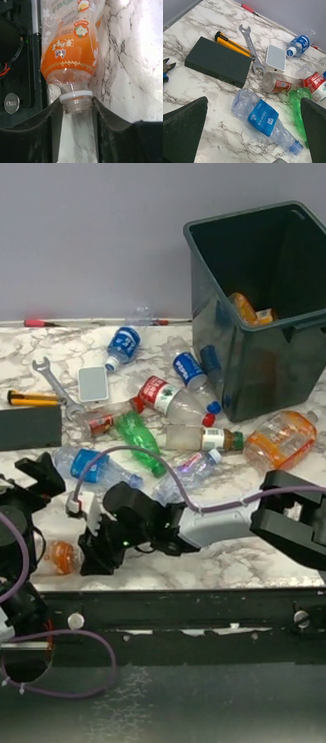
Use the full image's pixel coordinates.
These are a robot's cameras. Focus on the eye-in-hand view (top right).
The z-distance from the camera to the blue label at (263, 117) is three hundred sixty-two millimetres.
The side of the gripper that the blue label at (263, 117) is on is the right.
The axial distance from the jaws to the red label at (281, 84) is one hundred eighty-one millimetres.
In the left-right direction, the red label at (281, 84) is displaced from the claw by sixty-two millimetres to the right.
